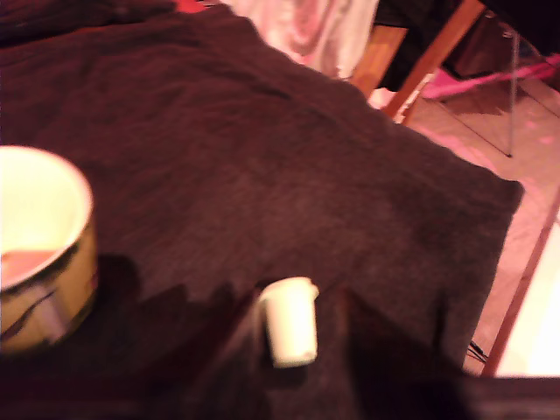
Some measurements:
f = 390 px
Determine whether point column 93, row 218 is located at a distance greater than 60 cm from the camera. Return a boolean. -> false
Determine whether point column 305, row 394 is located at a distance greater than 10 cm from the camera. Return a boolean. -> true
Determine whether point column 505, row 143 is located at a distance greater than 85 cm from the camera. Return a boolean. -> true
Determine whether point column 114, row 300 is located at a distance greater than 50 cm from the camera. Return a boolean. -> false
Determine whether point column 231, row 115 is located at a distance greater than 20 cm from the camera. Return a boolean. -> true
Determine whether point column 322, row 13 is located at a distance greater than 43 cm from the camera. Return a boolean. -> true
